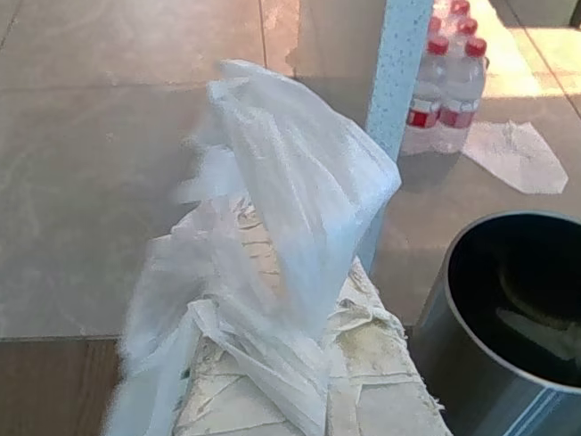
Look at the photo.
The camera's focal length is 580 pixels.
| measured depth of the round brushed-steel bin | 64.9 cm |
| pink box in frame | N |
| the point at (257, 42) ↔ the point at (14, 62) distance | 54.7 cm |
